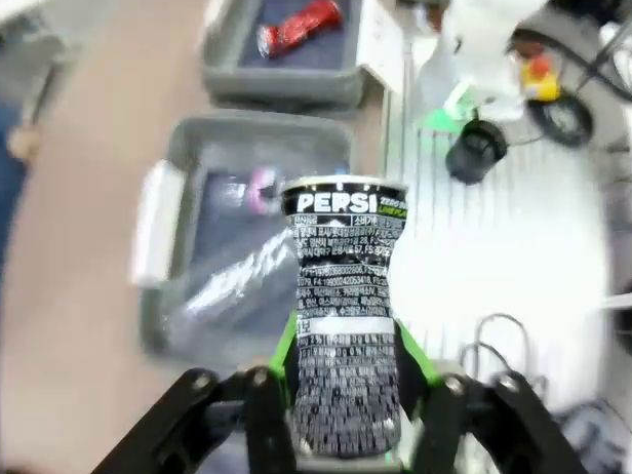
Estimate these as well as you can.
Question: Point to a silver can, then give the depth in centimetres.
Answer: column 344, row 303, 12.8 cm

